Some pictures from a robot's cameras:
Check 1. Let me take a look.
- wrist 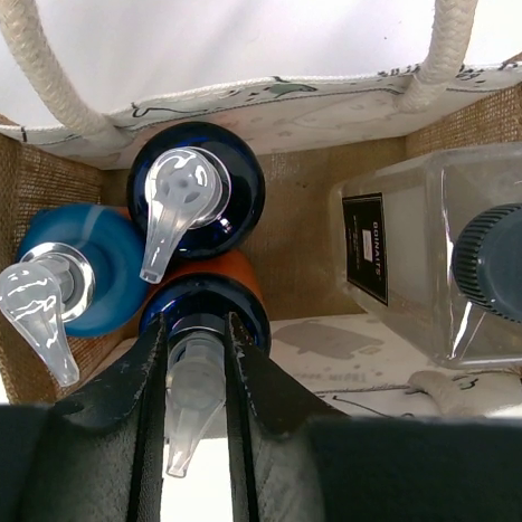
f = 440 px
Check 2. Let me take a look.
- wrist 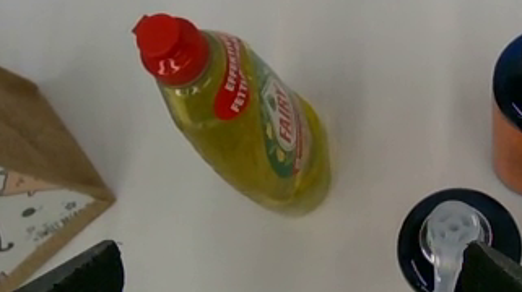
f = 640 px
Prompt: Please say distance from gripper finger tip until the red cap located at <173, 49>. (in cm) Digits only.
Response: 15.5

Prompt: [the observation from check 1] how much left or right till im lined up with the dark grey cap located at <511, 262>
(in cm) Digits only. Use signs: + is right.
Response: 9.0

